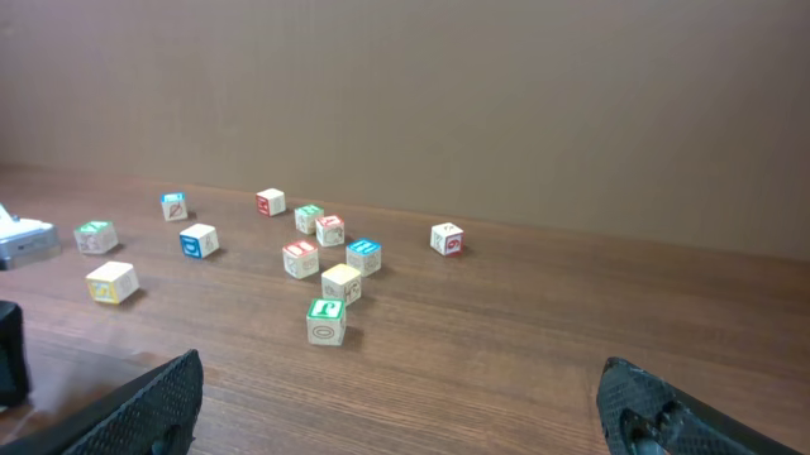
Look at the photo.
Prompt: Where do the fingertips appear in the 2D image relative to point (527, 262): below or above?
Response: below

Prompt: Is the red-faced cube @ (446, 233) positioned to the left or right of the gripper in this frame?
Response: right

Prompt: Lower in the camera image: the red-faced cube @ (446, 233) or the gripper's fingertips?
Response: the gripper's fingertips

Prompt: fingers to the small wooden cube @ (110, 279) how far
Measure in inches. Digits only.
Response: 16.5

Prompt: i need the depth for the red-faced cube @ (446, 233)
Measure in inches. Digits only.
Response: 20.4

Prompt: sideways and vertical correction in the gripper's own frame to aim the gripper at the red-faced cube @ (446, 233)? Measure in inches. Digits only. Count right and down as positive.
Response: 2.1, 6.0

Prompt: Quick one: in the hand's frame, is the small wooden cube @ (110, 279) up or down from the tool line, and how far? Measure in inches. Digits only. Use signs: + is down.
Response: 5.7

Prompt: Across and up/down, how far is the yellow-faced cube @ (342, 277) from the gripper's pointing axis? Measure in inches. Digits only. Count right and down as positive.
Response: -2.4, 5.9

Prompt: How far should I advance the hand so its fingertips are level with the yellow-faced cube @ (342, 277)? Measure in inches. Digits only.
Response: 11.2

